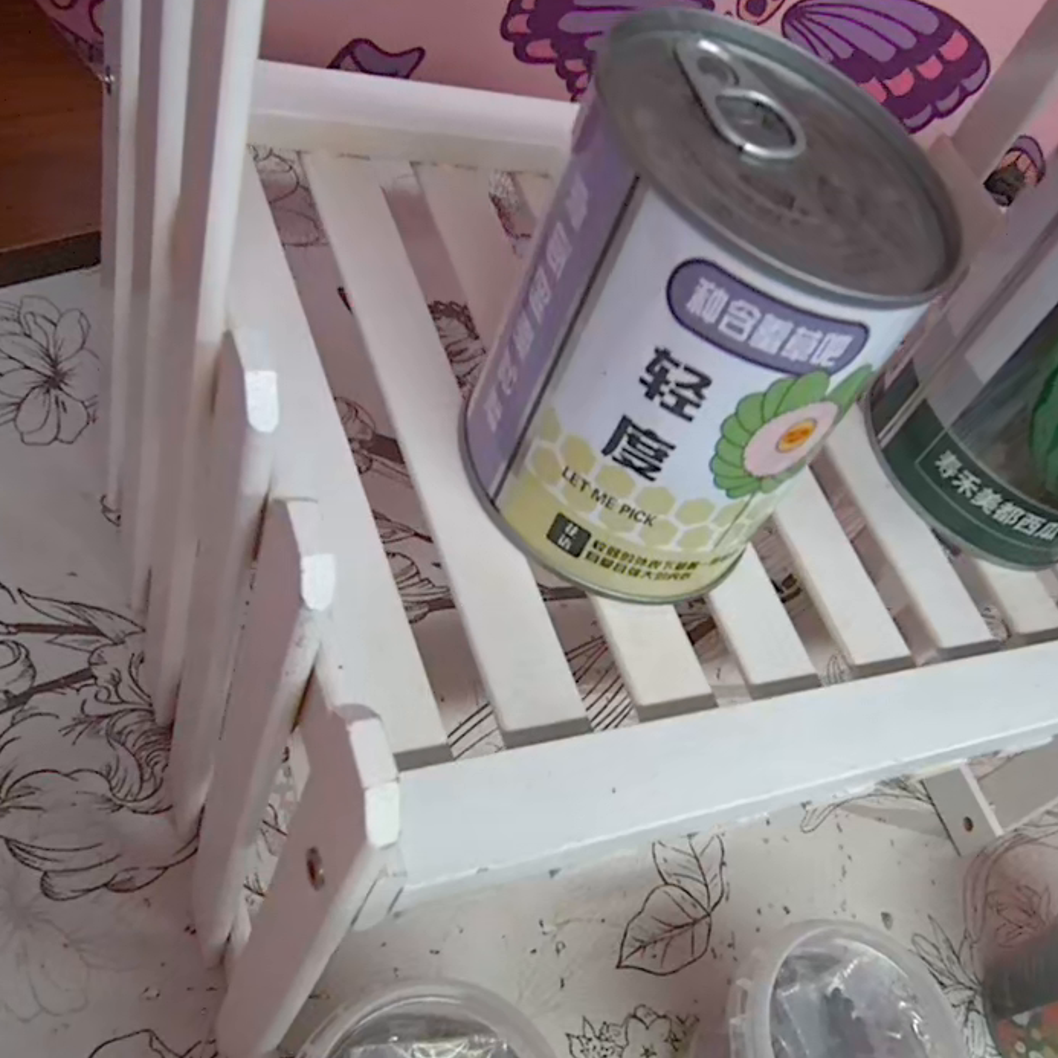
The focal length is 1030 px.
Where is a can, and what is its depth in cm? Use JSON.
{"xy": [748, 249], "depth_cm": 16.4}
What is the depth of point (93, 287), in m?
0.39
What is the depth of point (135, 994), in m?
0.28
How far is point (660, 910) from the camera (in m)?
0.35
